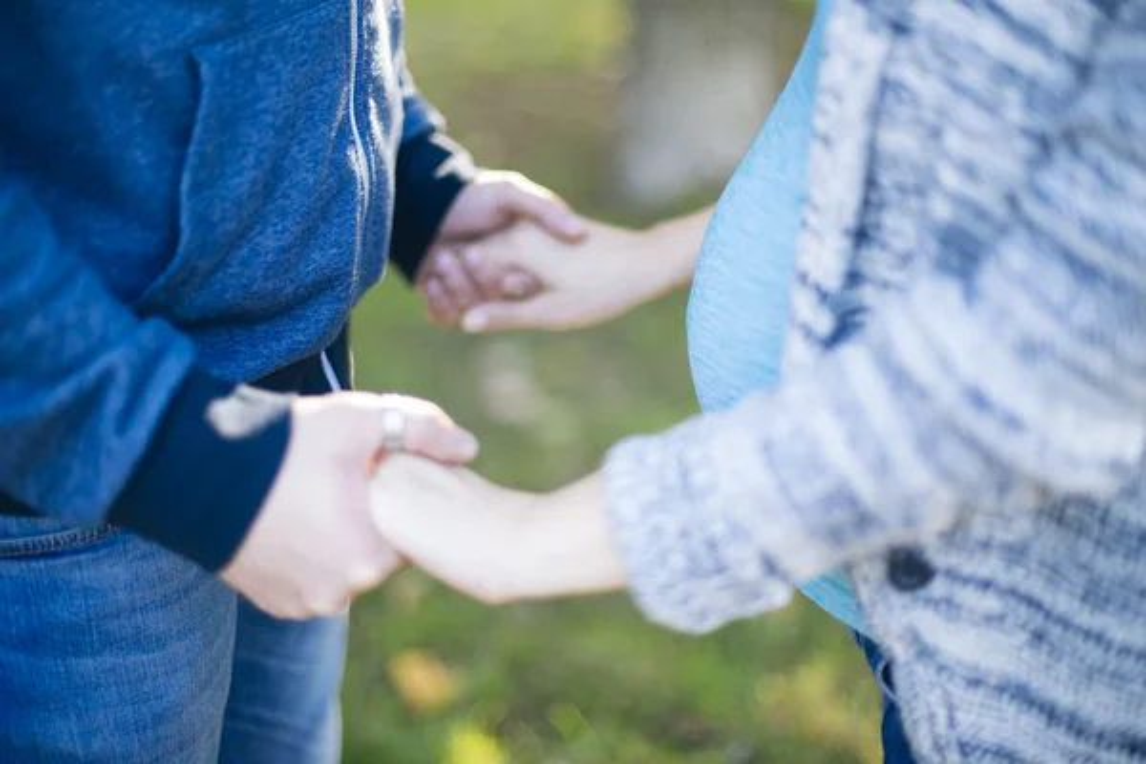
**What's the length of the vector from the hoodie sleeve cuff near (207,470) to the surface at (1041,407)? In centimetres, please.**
38.3 cm

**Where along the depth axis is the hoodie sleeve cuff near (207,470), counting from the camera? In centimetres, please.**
92.4 cm

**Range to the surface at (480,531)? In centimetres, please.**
95.1 cm

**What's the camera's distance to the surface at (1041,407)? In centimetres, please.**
84.7 cm

